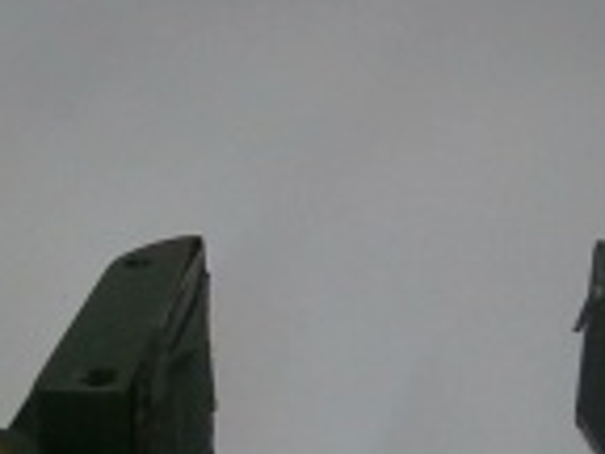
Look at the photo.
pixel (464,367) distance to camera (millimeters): 210
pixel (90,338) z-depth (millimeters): 89
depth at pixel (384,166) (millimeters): 237
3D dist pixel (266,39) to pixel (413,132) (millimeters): 48
